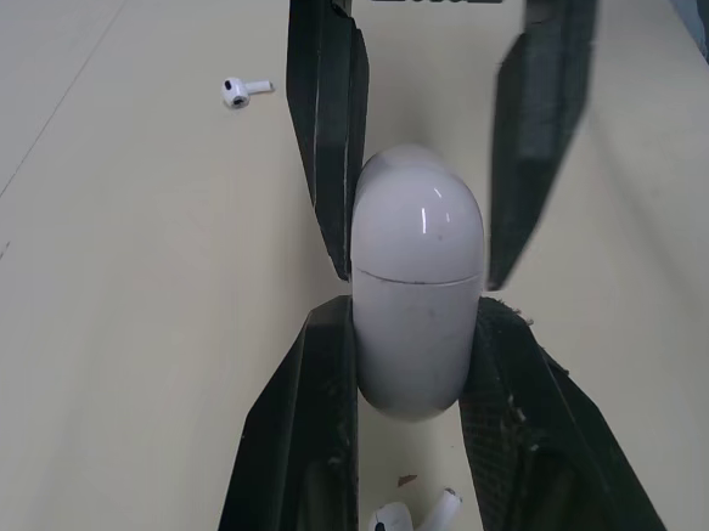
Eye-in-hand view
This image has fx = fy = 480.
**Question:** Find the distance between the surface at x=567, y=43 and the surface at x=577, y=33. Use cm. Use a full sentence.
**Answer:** Measured point to point, the surface at x=567, y=43 and the surface at x=577, y=33 are 0.3 centimeters apart.

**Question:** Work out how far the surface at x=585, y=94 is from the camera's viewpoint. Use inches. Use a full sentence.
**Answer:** The surface at x=585, y=94 appears at a camera distance of 3.7 inches.

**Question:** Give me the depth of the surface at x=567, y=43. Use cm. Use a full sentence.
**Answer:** Along the camera's viewing axis, the surface at x=567, y=43 is 9.1 centimeters out.

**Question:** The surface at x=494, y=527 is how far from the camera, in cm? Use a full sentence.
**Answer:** In this image, the depth of the surface at x=494, y=527 is roughly 6.8 centimeters.

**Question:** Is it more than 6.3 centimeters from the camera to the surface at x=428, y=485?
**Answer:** Yes

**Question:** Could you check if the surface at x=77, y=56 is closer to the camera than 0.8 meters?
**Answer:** Yes

